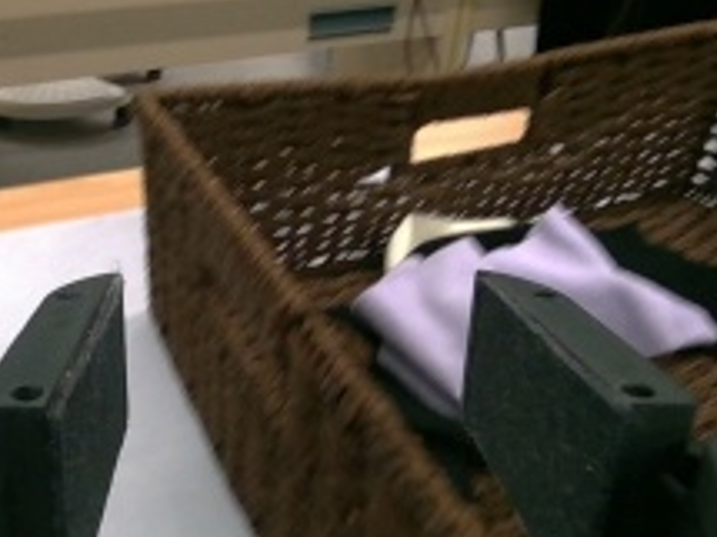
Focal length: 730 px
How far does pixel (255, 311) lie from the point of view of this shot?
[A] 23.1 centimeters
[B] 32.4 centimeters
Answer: [A] 23.1 centimeters
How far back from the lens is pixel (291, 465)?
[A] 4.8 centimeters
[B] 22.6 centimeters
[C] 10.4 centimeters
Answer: [B] 22.6 centimeters
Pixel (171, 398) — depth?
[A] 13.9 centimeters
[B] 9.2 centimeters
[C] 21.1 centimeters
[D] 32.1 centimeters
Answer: [D] 32.1 centimeters
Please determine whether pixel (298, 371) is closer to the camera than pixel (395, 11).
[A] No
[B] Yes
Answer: [B] Yes
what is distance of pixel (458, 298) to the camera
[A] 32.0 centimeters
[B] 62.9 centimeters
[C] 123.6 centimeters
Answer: [A] 32.0 centimeters
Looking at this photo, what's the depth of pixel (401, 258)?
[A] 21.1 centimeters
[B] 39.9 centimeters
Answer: [B] 39.9 centimeters
